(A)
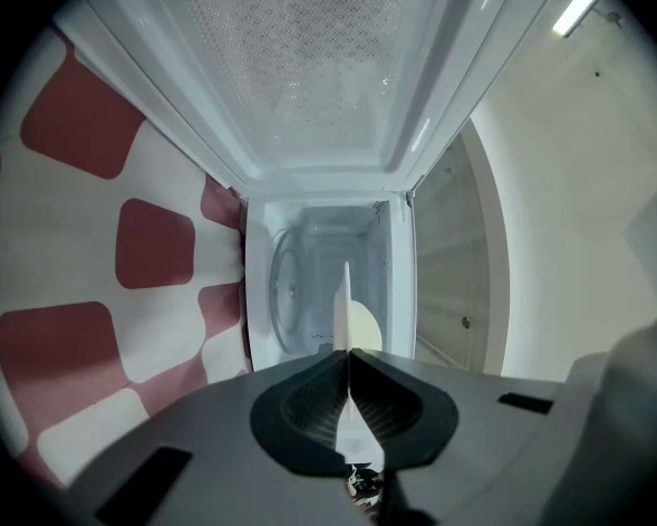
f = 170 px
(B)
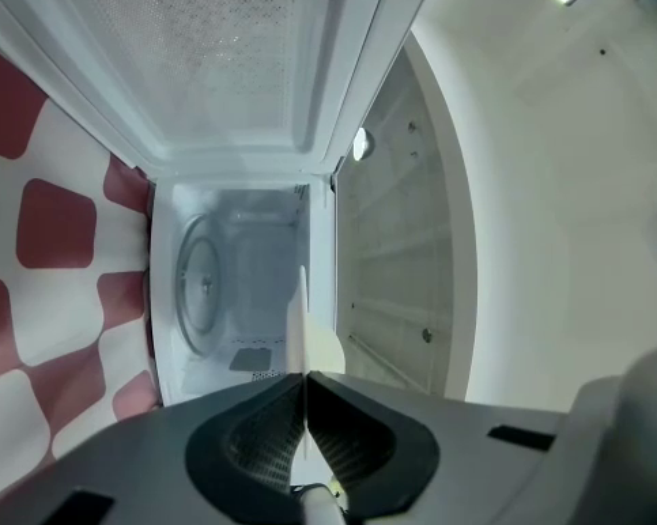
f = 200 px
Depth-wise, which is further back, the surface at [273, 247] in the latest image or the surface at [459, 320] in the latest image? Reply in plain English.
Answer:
Of the surface at [273, 247] in the latest image and the surface at [459, 320] in the latest image, the one farther from the camera is the surface at [459, 320] in the latest image.
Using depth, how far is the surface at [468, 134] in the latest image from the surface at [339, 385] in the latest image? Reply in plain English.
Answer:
The 3D distance between the surface at [468, 134] in the latest image and the surface at [339, 385] in the latest image comes to 1.951 meters.
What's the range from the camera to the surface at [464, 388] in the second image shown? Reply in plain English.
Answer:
Along the camera's viewing axis, the surface at [464, 388] in the second image shown is 1.140 meters out.
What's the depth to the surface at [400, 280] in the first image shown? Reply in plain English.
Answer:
Seen from the camera, the surface at [400, 280] in the first image shown lies at a depth of 0.211 meters.
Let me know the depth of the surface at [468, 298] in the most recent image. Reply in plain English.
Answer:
The estimated depth of the surface at [468, 298] in the most recent image from the camera is 1.235 meters.
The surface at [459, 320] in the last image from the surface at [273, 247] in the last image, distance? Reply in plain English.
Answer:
A string stretched from the surface at [459, 320] in the last image to the surface at [273, 247] in the last image would measure 1.379 meters.
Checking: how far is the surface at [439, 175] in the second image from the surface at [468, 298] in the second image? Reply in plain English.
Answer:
The estimated distance from the surface at [468, 298] in the second image to the surface at [439, 175] in the second image is 2.151 meters.
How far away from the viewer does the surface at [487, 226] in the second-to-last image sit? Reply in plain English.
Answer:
The surface at [487, 226] in the second-to-last image sits 1.023 meters from the camera.
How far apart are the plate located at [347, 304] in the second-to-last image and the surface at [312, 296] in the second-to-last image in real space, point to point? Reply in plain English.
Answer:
The straight-line distance between the plate located at [347, 304] in the second-to-last image and the surface at [312, 296] in the second-to-last image is 0.361 meters.
